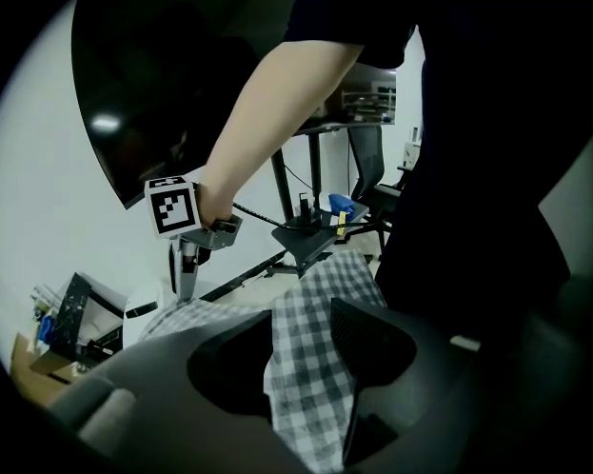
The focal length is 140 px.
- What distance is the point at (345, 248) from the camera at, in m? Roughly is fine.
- It's 1.28 m away.
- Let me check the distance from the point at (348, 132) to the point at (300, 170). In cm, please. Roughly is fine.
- I get 41 cm.
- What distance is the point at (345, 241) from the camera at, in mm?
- Maybe 1330 mm.
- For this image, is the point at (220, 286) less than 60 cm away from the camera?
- nope
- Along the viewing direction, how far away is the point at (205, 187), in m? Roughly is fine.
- Somewhere near 0.18 m.
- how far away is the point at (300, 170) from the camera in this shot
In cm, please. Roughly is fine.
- Somewhere near 89 cm.
